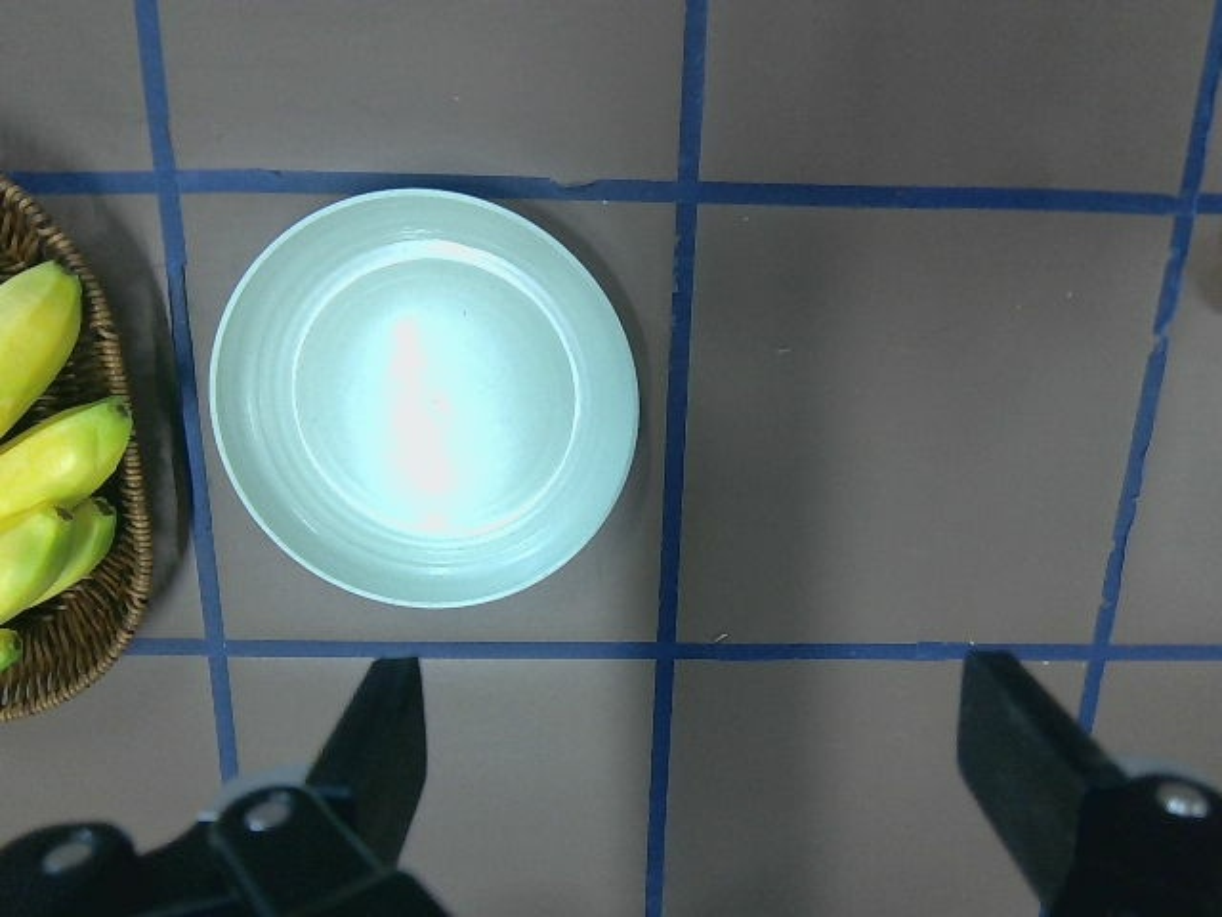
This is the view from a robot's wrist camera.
Prompt: How much is the width of the plate at pixel 422,381?
Response: Somewhere near 0.195 m.

